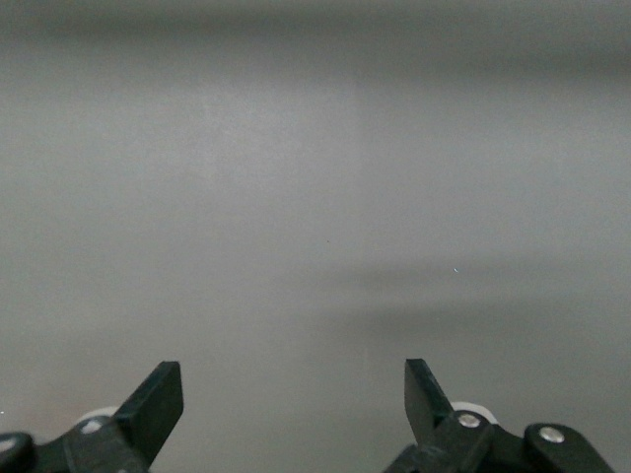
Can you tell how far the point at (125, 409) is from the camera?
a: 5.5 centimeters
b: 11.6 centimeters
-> b
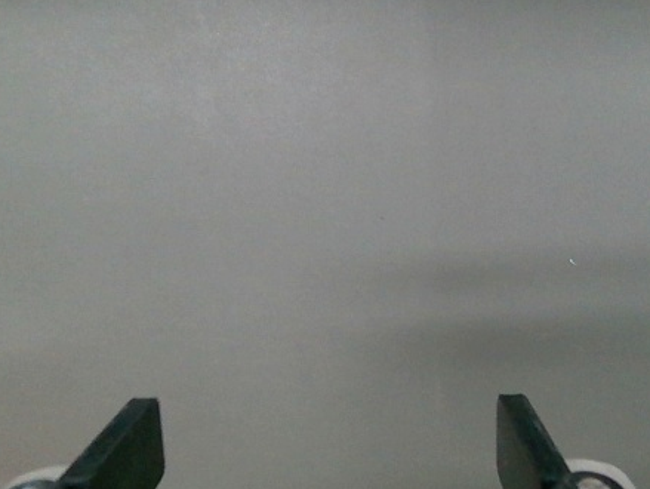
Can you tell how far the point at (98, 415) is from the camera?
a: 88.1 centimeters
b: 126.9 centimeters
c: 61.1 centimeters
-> c
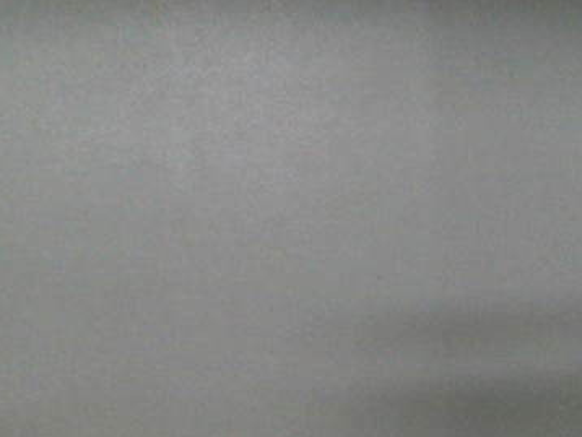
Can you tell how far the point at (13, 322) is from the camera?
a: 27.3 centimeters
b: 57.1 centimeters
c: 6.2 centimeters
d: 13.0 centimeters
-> b
